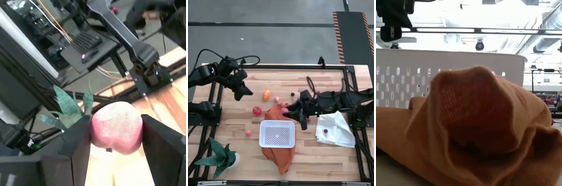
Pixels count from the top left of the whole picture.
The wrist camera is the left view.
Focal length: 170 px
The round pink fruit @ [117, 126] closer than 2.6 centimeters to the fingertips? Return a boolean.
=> true
